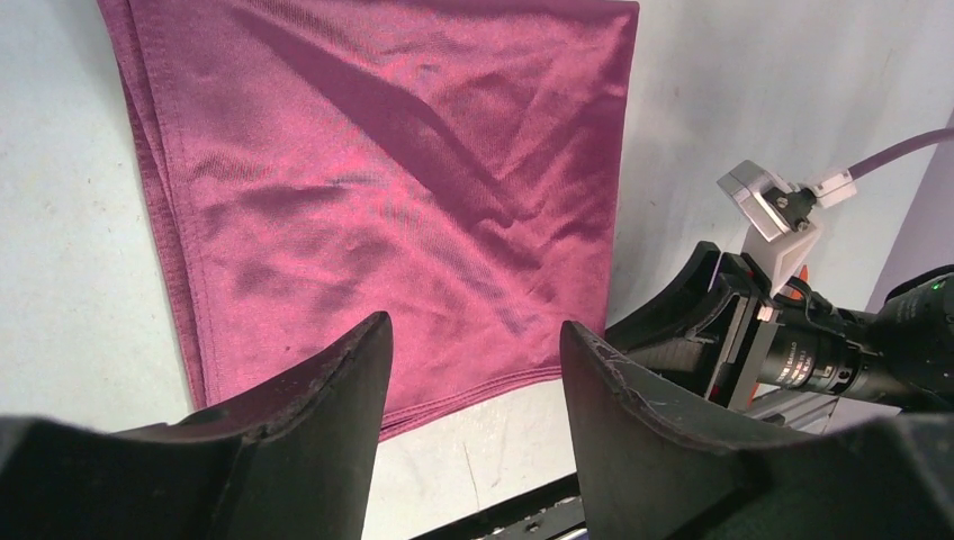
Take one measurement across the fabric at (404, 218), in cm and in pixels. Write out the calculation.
Actual span ~ 25.9 cm
Endpoints: (151, 218), (613, 218)
Apparent span = 613 - 151 = 462 px
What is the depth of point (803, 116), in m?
0.424
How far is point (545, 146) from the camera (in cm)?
27.9
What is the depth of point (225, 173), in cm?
19.8
